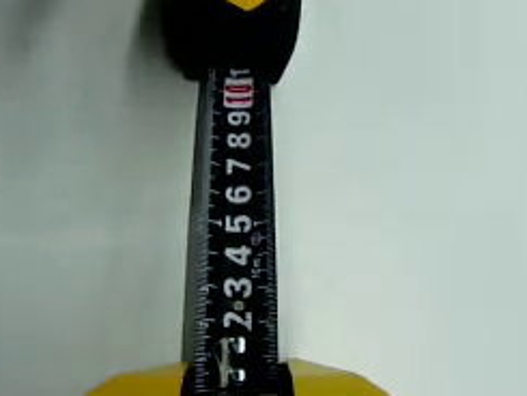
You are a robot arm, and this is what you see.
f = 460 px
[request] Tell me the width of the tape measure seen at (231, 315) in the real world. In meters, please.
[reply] 0.025 meters
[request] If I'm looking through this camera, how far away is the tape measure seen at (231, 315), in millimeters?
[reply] 121 millimeters
